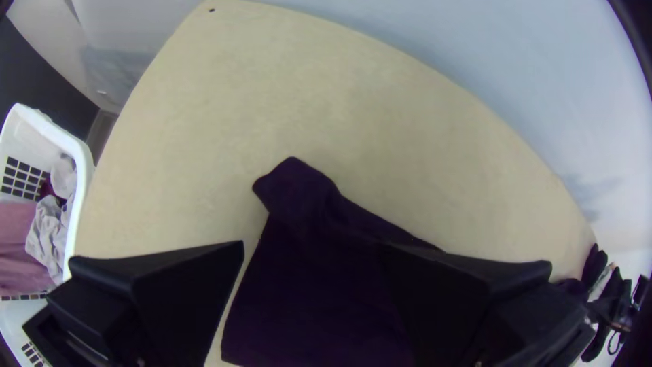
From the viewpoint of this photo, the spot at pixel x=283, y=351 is 140 mm away.
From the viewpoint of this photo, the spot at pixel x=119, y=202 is 148 mm away.
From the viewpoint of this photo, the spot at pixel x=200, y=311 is 67 mm away.
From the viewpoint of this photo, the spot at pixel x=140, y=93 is 164 mm away.
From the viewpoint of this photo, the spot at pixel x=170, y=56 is 174 mm away.
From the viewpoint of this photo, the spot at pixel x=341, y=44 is 199 mm away.
